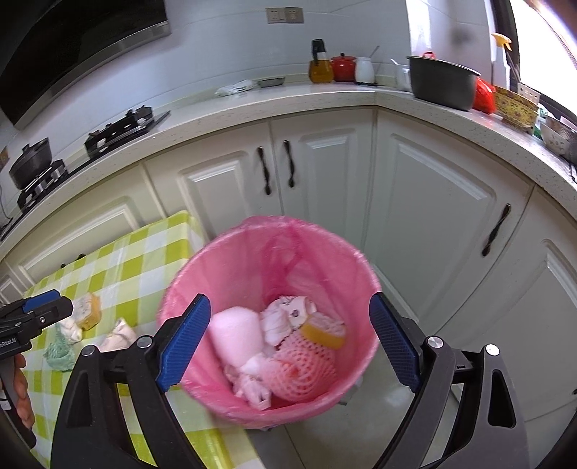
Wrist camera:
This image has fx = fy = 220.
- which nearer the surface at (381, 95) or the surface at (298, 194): The surface at (381, 95).
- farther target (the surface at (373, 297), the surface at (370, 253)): The surface at (370, 253).
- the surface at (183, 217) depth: 46.2 centimetres.
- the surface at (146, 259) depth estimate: 37.3 centimetres.
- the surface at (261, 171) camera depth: 51.2 centimetres.
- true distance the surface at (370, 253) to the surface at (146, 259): 75.1 centimetres.
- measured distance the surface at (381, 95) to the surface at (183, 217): 55.5 centimetres.
